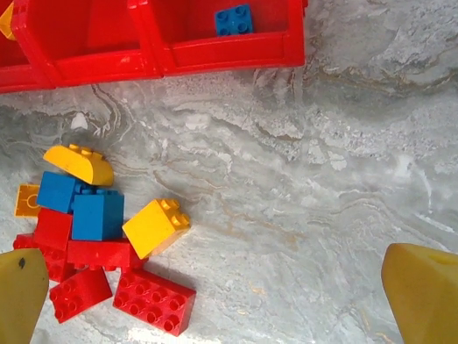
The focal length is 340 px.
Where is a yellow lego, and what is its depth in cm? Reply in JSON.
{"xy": [152, 230], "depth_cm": 27.3}
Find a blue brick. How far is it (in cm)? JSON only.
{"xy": [100, 211], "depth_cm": 29.2}
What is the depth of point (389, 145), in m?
0.257
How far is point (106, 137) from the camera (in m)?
0.343
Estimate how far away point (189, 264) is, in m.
0.290
